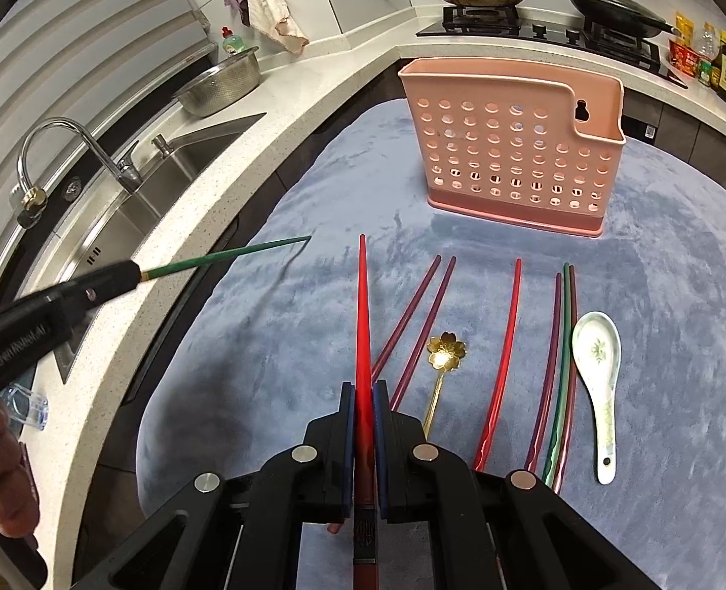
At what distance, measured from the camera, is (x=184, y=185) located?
27.61 inches

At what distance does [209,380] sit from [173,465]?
0.098 metres

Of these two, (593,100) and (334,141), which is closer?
(593,100)

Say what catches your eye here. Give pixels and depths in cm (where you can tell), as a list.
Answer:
- blue cloth [272, 339]: 27.1 cm
- red chopstick [361, 319]
- white spoon [597, 359]: 17.5 cm
- gold spoon [445, 352]: 21.4 cm

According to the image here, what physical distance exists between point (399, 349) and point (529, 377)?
0.100 m

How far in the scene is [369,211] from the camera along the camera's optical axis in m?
0.333

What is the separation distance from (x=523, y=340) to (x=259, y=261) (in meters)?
0.280

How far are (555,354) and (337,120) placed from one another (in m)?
0.526

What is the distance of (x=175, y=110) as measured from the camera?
0.710m

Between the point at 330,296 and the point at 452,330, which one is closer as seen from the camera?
the point at 452,330

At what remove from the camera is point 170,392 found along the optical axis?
0.276m

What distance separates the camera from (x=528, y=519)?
0.046m

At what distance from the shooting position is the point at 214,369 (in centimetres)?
27.2

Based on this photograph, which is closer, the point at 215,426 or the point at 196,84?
the point at 215,426

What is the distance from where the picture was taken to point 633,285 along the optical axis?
0.641ft

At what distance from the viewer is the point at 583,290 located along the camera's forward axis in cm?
21.2

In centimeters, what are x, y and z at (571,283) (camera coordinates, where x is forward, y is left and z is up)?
(21.6, -17.0, 1.2)

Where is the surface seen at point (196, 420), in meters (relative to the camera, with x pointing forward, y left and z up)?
(0.249, 0.158, -0.116)
